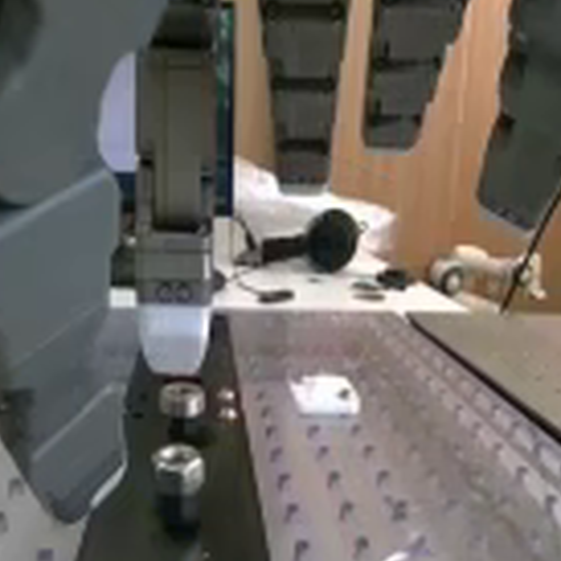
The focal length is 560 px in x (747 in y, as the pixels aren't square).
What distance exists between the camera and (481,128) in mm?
2920

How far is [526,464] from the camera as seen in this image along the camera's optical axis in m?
0.288

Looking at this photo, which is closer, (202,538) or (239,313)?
(202,538)

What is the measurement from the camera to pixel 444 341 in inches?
19.63

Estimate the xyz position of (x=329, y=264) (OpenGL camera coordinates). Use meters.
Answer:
(0.102, 0.024, -1.179)

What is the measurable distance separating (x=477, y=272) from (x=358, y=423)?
2594mm

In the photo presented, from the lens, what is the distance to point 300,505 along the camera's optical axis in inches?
9.57

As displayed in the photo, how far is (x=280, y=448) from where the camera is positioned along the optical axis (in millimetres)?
293

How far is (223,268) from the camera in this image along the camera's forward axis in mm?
1169

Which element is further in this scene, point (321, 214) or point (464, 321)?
point (321, 214)

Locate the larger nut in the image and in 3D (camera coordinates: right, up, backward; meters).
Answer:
[178,472], at (-0.039, -0.055, -0.210)

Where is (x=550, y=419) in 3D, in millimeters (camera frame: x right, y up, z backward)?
(170, -66, -348)

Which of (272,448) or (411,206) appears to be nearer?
(272,448)

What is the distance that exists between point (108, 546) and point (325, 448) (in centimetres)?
13.1

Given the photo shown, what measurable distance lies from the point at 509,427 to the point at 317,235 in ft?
2.821

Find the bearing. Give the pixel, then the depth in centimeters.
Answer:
(186, 399), 27.9 centimeters

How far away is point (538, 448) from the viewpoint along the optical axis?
30.7cm

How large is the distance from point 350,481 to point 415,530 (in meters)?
0.042

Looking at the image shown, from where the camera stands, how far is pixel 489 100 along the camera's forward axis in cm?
291.9
